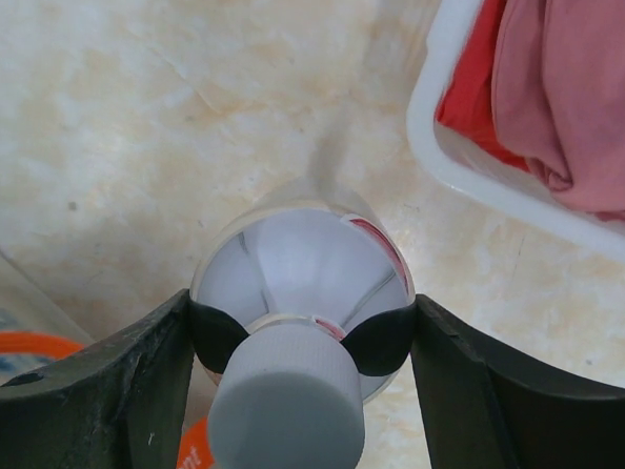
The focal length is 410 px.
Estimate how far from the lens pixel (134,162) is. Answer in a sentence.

It's roughly 32.9 centimeters from the lens.

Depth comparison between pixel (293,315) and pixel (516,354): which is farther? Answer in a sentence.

Pixel (293,315) is farther.

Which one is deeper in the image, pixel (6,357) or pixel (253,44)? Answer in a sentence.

Pixel (253,44) is further.

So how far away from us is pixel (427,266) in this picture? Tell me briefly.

Looks like 33.7 centimeters.

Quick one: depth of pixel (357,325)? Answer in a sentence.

Its depth is about 11.7 centimeters.

